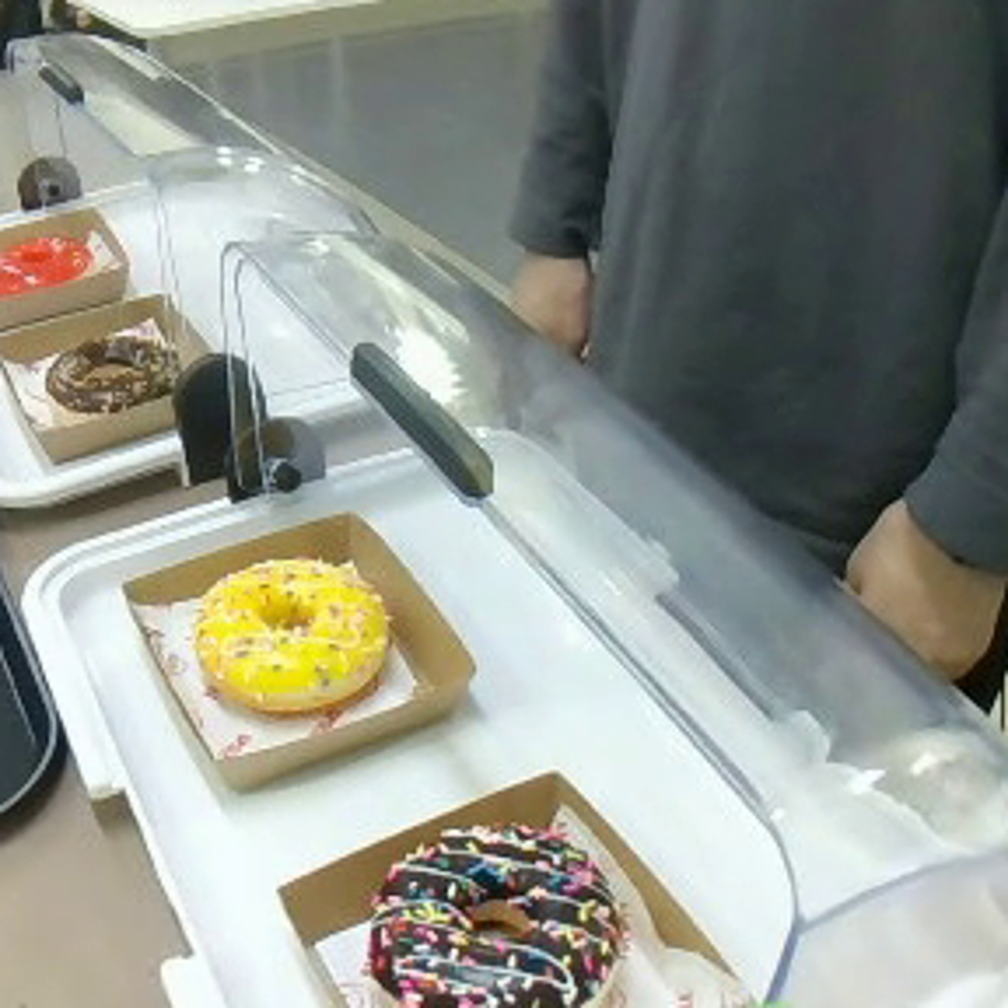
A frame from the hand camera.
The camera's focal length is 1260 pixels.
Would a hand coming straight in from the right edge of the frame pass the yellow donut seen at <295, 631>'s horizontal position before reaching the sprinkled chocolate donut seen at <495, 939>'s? no
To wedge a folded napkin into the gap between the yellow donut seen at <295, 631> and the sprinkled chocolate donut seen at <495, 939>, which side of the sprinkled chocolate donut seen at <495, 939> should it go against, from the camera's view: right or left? left
